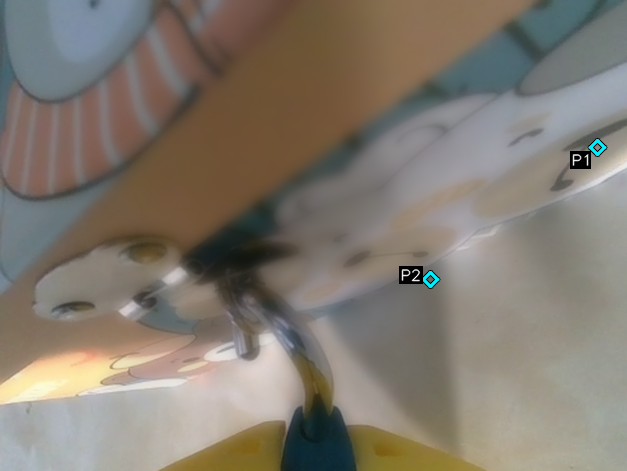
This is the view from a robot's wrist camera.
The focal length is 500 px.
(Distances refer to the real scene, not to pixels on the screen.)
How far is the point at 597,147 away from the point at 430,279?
4.0 centimetres
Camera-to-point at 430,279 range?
10.0 centimetres
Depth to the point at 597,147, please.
6.9 centimetres
